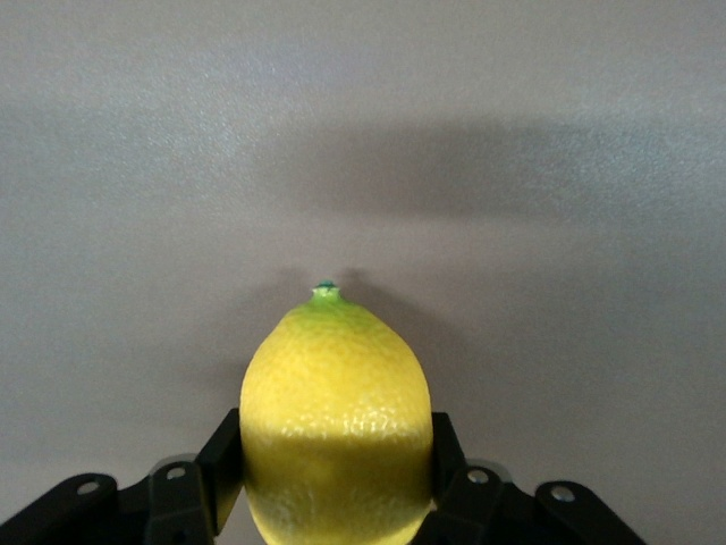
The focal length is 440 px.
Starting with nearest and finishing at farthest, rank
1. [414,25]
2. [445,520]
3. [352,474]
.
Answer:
[445,520] < [352,474] < [414,25]

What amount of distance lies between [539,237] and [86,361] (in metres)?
0.184

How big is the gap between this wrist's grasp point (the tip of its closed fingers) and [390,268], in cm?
6.8

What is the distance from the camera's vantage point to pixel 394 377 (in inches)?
5.10

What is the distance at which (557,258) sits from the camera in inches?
6.47

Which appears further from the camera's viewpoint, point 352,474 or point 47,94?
point 47,94

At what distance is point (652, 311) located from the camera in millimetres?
170

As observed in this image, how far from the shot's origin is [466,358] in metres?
0.175

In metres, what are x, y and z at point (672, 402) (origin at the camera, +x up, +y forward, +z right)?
(-0.052, 0.181, 0.127)

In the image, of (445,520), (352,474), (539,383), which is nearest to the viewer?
(445,520)

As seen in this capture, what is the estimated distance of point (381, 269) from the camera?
16.6 cm

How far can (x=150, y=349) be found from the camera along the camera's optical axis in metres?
0.174

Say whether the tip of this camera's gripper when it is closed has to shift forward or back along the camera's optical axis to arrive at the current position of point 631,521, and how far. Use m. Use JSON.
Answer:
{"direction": "forward", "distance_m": 0.033}

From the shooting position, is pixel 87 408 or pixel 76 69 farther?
pixel 87 408

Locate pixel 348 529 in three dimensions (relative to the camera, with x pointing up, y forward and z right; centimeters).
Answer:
(-6.8, 11.8, -0.5)

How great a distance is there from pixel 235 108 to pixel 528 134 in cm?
10.2

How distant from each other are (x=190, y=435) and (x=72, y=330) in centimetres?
6.3

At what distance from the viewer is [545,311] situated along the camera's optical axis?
0.170m

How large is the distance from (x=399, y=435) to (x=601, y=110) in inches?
5.01

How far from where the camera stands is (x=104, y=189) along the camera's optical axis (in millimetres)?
157

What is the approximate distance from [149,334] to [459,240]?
12.6cm

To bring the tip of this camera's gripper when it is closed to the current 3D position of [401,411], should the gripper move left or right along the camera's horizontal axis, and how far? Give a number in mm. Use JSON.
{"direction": "right", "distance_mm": 20}

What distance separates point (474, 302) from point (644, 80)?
3.75 inches

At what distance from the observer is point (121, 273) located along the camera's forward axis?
0.166 m

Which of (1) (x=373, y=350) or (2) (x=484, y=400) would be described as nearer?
(1) (x=373, y=350)

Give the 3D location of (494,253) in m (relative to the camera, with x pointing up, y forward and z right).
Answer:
(0.009, 0.164, 0.048)

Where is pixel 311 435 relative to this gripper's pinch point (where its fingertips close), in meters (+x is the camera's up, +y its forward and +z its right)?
(0.020, -0.046, -0.005)
